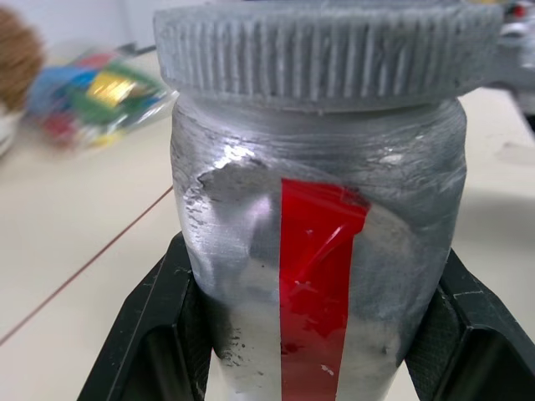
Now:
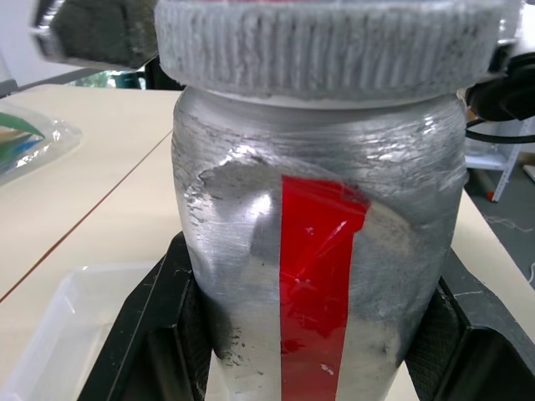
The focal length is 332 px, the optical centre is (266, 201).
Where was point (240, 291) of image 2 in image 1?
moved
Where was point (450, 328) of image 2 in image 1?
on the gripper
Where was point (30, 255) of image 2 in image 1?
[159, 188]
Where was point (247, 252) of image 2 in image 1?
moved
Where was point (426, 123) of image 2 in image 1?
moved
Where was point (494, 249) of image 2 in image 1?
out of view
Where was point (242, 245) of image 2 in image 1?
moved
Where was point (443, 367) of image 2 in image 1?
on the gripper
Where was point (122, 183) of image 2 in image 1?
hidden
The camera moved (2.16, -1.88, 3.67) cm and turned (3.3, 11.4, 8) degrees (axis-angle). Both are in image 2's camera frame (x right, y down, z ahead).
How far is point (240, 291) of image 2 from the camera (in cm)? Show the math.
Same point in image 1: it moved, so can't triangulate
Estimated depth ≈ 6.0 cm
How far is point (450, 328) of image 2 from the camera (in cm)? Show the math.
Same point in image 1: it moves with the camera, so can't triangulate
Estimated depth ≈ 5.8 cm
